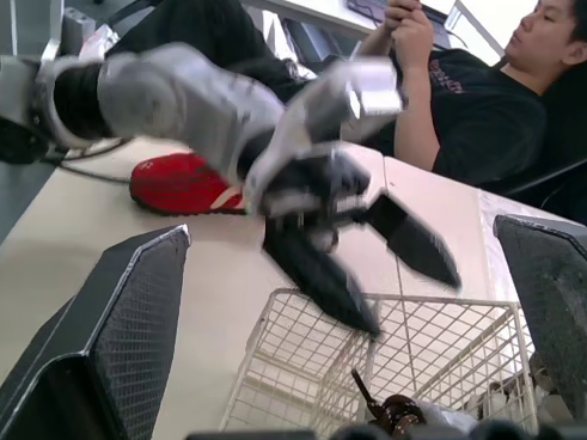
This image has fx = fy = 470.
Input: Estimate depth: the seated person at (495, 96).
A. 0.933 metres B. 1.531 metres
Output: A
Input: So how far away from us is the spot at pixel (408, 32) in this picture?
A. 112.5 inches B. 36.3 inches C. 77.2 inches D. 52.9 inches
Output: B
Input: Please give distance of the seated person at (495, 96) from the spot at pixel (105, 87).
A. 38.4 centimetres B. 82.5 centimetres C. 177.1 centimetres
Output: B
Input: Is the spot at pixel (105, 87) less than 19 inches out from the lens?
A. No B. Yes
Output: B
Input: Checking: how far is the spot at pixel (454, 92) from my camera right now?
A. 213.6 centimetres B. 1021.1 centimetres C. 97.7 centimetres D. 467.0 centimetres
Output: C
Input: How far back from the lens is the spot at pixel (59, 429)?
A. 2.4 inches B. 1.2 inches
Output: A
